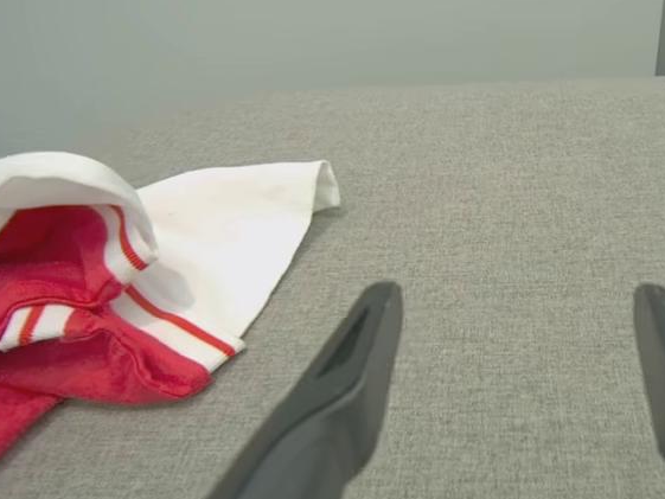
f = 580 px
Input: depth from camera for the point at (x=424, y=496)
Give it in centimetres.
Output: 16.6 cm
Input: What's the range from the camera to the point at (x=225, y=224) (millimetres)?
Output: 277 mm
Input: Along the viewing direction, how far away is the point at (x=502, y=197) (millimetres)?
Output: 266 mm
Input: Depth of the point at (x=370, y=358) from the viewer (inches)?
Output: 3.4 in
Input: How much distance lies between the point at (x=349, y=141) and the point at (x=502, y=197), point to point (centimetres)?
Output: 11.4 cm
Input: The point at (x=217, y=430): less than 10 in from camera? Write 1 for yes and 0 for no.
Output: 1
